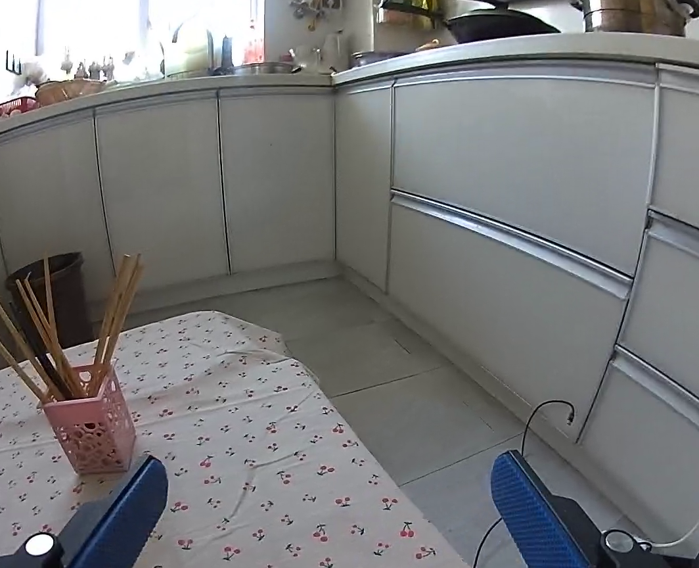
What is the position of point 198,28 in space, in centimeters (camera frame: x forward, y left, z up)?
(137.3, 60.0, 110.3)

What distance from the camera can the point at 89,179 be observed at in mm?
1071

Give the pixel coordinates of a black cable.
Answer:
(526,429)

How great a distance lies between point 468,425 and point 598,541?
2.695 ft

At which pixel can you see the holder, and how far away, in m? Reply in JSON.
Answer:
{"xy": [94, 435], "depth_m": 0.329}

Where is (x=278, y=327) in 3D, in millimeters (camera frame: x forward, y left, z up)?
(1234, 220, -131)

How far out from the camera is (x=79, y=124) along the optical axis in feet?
3.271

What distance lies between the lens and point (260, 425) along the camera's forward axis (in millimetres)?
438

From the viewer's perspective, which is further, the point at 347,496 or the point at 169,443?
the point at 169,443

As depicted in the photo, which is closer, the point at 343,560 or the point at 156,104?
the point at 343,560

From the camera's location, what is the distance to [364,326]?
1.241 metres

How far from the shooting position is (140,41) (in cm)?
143.0

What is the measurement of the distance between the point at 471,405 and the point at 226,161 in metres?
1.044

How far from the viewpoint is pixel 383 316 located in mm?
1308

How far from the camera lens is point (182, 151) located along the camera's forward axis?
1.184 meters

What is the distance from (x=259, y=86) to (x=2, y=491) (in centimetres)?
129.2

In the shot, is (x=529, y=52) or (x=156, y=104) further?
(x=156, y=104)

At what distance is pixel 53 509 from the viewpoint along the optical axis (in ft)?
0.931

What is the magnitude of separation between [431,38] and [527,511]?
188.4 centimetres
